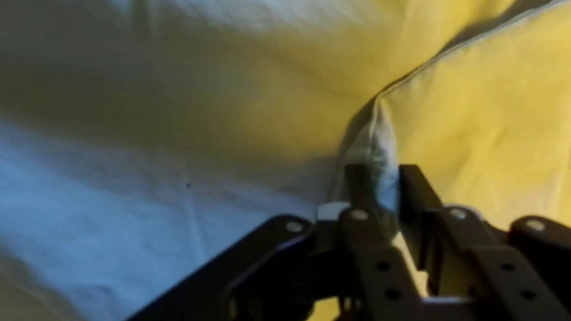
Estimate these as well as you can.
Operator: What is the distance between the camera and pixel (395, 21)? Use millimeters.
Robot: Roughly 159 mm from the viewpoint.
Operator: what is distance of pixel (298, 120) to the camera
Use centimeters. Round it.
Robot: The camera is 15 cm from pixel (298, 120).
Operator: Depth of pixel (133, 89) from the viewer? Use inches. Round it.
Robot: Its depth is about 5 in.
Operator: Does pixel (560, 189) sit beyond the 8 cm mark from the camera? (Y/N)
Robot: Y
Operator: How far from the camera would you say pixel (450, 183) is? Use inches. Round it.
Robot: 7 in or so.
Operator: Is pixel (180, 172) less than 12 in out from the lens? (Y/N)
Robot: Y
